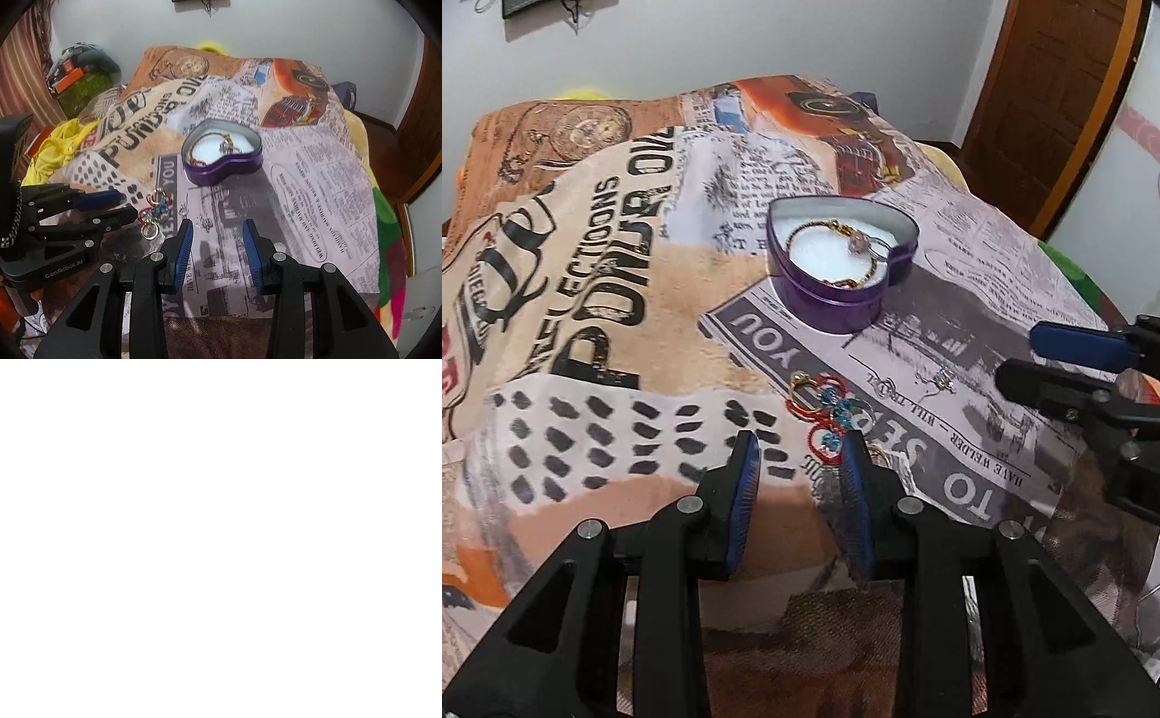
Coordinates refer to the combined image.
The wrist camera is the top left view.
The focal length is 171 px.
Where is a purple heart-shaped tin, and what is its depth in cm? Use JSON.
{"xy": [221, 168], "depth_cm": 19.5}
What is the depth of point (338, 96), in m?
0.90
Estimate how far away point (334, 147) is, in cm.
22.2
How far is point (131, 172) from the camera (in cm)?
21.5
